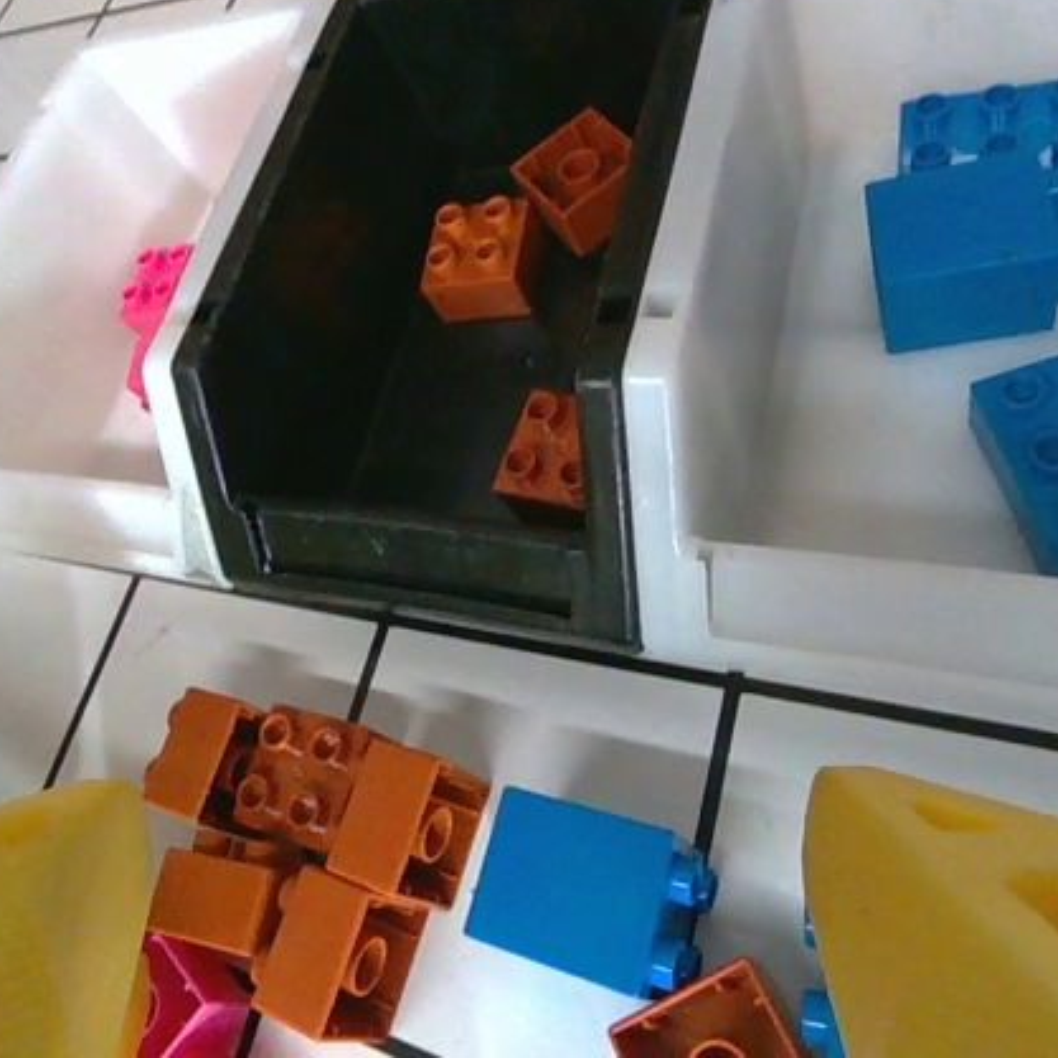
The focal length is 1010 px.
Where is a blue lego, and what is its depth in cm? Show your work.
Location: (592, 894)
Edge pixels: (482, 865), (694, 924)
Span in pixels = sqrt((694 - 482)**2 + (924 - 865)**2) = 220 px
Actual span ~ 4.6 cm
Depth = focal length * actual span / span in pixels = 1010 * 4.6 / 220 = 21.1 cm
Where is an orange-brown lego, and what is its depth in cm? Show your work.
Location: (485, 247)
Edge pixels: (482, 204), (482, 318)
Span in pixels = 318 - 204 = 114 px
Actual span ~ 3.5 cm
Depth = focal length * actual span / span in pixels = 1010 * 3.5 / 114 = 31.0 cm
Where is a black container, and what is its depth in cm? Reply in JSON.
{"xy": [351, 422], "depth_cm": 31.0}
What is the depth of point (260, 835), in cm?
25.6
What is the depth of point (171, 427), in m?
0.265
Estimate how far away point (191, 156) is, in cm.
39.7
